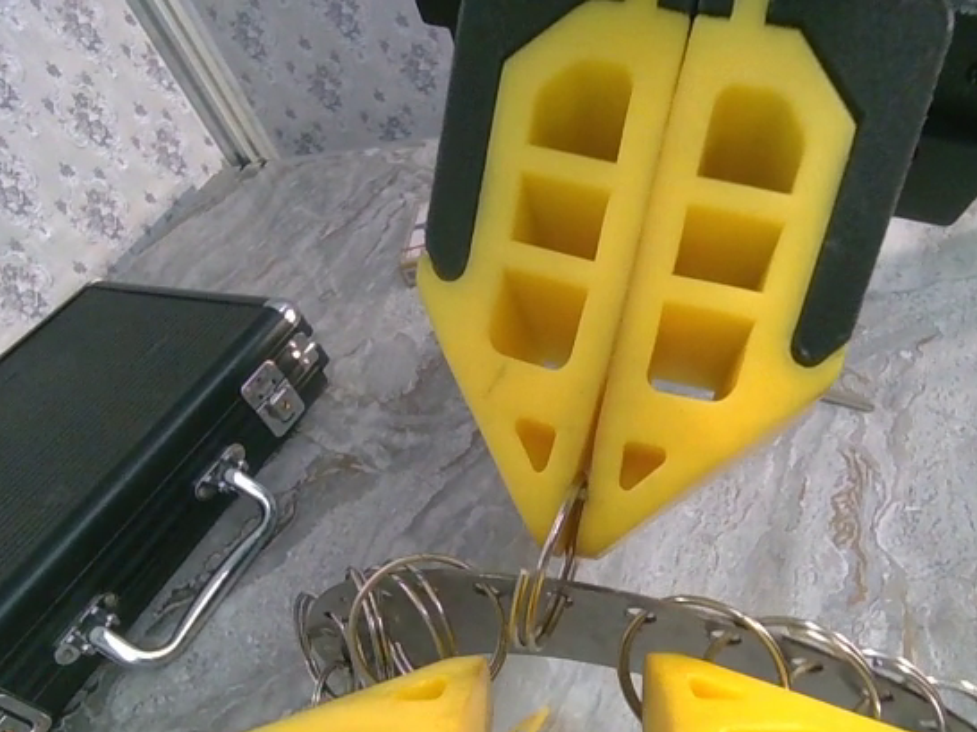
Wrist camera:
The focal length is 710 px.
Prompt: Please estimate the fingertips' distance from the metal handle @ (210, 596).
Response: 0.309 meters in a straight line.

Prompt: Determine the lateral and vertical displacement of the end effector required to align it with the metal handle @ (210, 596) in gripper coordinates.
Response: Move 0.173 meters left and 0.151 meters down.

